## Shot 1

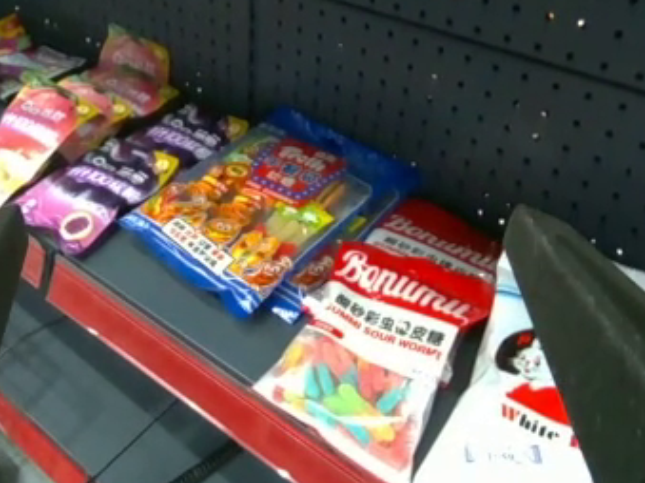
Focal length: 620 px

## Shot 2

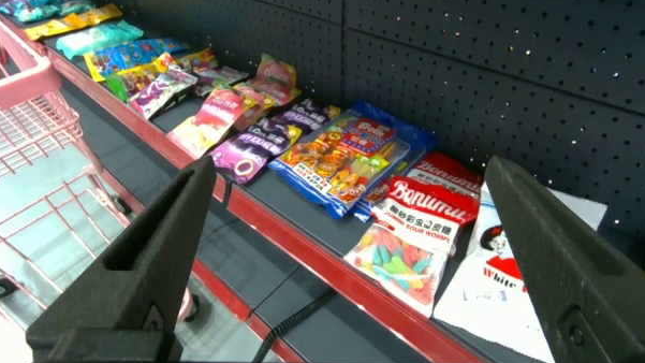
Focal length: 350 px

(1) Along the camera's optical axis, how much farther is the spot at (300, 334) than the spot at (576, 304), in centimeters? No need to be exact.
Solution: 72
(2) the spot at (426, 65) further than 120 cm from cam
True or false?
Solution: False
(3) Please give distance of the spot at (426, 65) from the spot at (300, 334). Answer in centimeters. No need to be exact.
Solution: 62
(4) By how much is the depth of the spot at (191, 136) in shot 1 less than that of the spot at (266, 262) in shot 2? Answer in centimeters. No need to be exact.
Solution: 25
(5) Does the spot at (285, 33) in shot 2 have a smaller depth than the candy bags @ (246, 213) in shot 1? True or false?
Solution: False
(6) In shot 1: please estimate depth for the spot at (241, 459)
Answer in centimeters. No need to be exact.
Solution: 84
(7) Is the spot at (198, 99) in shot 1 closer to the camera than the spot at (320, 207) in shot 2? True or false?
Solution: False
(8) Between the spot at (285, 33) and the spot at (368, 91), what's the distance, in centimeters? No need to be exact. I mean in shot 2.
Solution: 22
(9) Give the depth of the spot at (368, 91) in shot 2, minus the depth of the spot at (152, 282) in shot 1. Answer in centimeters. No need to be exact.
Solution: 15
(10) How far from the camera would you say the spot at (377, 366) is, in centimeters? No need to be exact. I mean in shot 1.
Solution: 46
